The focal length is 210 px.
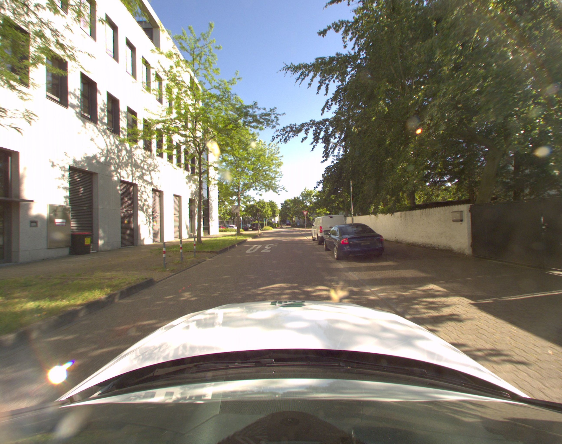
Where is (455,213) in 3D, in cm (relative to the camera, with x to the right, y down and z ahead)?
(628, -28, 774)

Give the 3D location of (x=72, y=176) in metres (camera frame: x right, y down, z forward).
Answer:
(-10.63, -2.20, 10.54)

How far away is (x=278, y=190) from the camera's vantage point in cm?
2836

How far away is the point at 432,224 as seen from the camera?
363 inches

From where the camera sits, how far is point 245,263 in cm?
827

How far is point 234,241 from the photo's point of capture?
15.8m

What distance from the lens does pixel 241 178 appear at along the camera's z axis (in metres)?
23.1

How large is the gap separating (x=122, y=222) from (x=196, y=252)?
6316 millimetres

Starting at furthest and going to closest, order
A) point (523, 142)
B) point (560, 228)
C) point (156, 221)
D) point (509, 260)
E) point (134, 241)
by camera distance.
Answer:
point (156, 221) > point (134, 241) > point (509, 260) > point (560, 228) > point (523, 142)

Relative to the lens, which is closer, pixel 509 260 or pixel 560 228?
pixel 560 228

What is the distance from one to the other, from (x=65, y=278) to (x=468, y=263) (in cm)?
1176

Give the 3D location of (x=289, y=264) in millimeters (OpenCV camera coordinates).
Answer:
(171, 1576, 7663)

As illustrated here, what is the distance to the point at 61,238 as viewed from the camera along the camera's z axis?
949cm

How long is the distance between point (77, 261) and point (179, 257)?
371 centimetres

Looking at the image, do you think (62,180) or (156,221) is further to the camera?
(156,221)

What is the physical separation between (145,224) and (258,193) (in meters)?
15.7

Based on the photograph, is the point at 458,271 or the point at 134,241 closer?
the point at 458,271

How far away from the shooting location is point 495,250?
6517 millimetres

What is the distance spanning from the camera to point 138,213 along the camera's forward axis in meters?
14.5

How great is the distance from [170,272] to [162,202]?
1270cm

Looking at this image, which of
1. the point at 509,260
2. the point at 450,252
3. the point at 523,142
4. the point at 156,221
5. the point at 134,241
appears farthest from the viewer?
the point at 156,221

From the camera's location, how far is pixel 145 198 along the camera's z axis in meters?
15.3

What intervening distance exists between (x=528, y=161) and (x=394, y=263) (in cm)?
770
